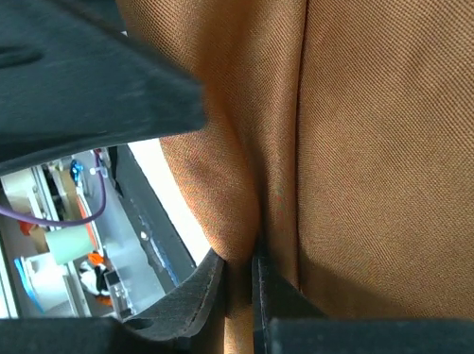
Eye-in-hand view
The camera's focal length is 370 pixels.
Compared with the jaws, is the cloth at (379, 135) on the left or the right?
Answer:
Right
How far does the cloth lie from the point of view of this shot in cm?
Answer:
About 8.9cm
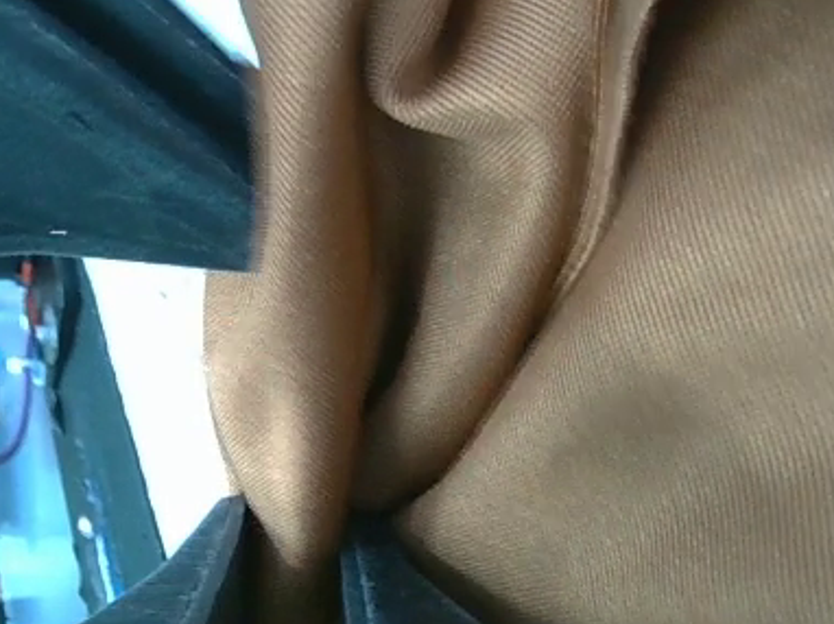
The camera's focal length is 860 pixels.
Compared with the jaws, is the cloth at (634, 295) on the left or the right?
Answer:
Right
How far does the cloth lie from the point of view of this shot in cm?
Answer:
About 8.9cm
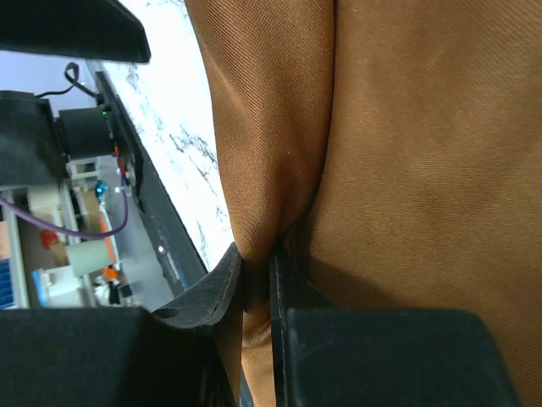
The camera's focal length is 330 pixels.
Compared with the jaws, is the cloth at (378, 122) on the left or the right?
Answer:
Right
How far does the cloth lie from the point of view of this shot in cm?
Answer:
About 9.2cm
